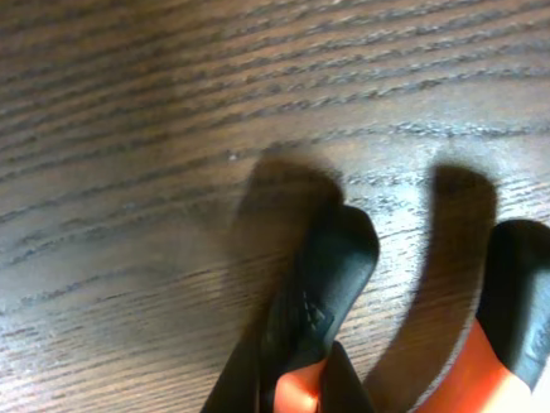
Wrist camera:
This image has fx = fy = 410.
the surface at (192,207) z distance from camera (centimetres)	8
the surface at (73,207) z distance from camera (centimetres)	8
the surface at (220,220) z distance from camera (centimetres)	8
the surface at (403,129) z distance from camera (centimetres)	8
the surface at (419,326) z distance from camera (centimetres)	10
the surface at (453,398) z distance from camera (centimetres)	8
